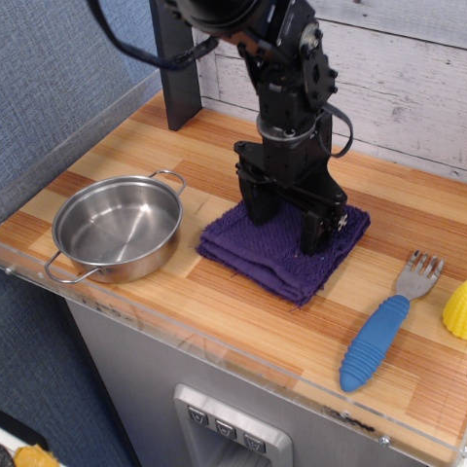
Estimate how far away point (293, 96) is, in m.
0.366
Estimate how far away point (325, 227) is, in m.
0.432
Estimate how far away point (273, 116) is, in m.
0.385
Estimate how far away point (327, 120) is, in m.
0.412
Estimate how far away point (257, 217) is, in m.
0.478
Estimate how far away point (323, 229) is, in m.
0.431
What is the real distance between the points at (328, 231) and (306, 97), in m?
0.124
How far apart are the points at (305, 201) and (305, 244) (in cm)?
3.5
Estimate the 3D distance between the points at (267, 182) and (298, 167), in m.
0.045
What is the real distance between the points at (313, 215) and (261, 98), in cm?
9.1
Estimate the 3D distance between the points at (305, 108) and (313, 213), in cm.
7.7
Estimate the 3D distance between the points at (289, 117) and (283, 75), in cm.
2.6
